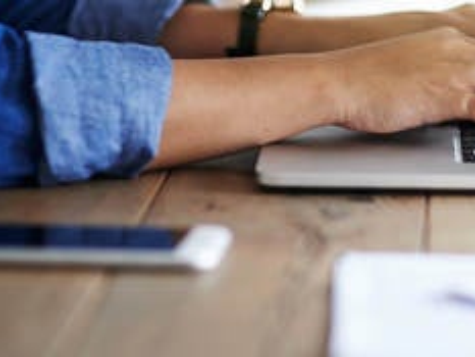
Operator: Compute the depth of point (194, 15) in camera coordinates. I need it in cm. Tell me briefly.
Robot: Measured from the camera, point (194, 15) is 194.2 centimetres away.
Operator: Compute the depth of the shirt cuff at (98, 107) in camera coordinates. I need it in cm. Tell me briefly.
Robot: Measured from the camera, the shirt cuff at (98, 107) is 155.2 centimetres away.
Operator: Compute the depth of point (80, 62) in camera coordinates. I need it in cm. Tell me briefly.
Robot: Measured from the camera, point (80, 62) is 155.6 centimetres away.
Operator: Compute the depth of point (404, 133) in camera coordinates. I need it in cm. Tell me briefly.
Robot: Measured from the camera, point (404, 133) is 167.9 centimetres away.
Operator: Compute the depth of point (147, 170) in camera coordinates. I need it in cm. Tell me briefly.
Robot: Measured from the camera, point (147, 170) is 161.4 centimetres away.
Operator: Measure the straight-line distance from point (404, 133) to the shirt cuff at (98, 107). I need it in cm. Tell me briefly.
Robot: A straight line from point (404, 133) to the shirt cuff at (98, 107) would be 23.0 centimetres long.
